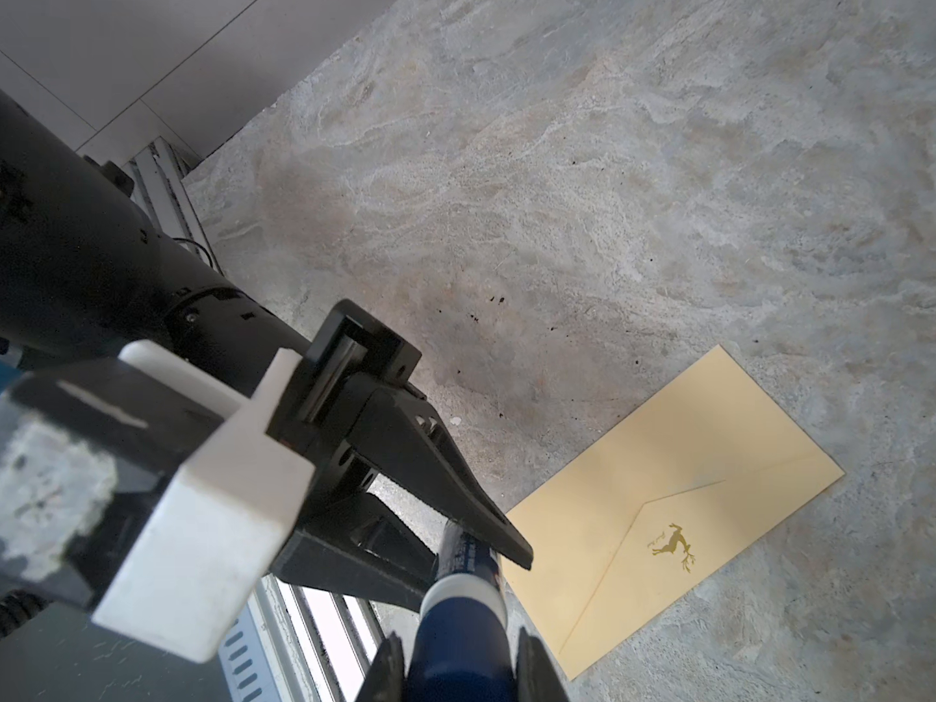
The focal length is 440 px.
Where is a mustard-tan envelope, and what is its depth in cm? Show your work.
Position in the image: (671, 468)
Endpoints: (522, 605), (782, 409)
Apparent span = sqrt((782 - 522)^2 + (605 - 409)^2) = 326 px
Real span: about 22.1 cm
Distance = focal length * real span / apparent span = 440 * 22.1 / 326 = 29.8 cm
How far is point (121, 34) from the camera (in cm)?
44.0
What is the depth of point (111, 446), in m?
0.06
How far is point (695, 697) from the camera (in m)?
0.28
